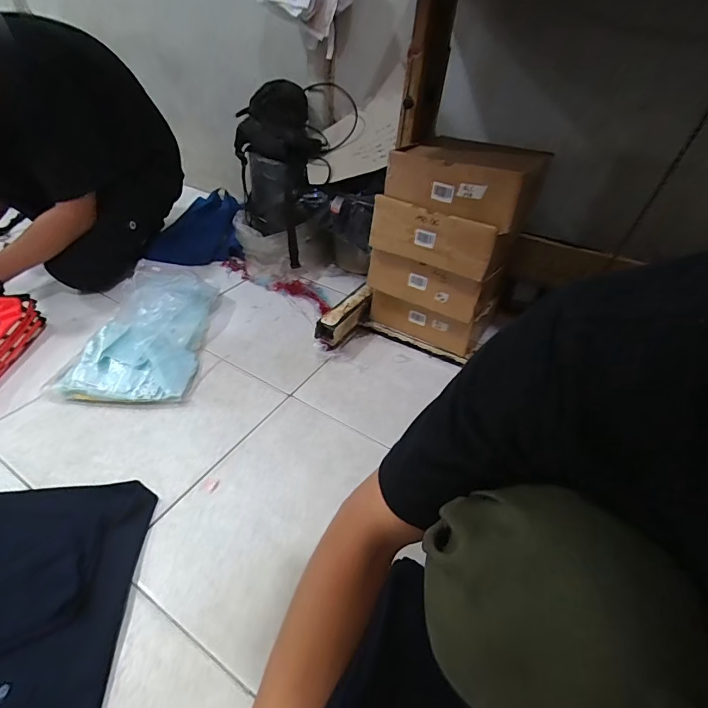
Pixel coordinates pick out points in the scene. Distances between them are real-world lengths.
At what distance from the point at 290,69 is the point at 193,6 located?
0.29 metres

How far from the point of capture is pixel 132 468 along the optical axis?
0.67 meters

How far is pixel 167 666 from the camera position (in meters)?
0.48

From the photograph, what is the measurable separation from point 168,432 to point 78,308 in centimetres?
50.0

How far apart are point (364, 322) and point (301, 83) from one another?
0.76 metres

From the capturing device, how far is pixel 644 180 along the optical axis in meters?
0.94

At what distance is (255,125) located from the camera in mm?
1028

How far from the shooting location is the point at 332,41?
1012 millimetres

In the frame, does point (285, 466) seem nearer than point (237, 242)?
Yes

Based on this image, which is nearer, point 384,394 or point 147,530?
point 147,530

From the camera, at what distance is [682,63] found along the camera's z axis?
787mm

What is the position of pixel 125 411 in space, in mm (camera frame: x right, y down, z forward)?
(-432, 110, 756)

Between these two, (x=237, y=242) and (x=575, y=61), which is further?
(x=237, y=242)

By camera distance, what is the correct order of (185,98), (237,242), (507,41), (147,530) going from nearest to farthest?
(147,530)
(507,41)
(237,242)
(185,98)

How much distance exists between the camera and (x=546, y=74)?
91.2 centimetres

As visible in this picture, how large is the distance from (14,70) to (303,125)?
65.9 centimetres

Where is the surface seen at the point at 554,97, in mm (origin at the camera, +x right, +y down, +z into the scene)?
(467, -596, 928)

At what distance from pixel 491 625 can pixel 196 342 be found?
846mm

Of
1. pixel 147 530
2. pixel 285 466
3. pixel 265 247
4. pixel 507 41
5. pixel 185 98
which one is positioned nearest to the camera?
pixel 147 530

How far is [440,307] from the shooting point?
2.771ft

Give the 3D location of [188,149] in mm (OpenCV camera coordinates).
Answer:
(-579, -714, 1396)

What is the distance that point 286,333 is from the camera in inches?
38.67

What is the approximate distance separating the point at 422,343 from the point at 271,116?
2.402ft
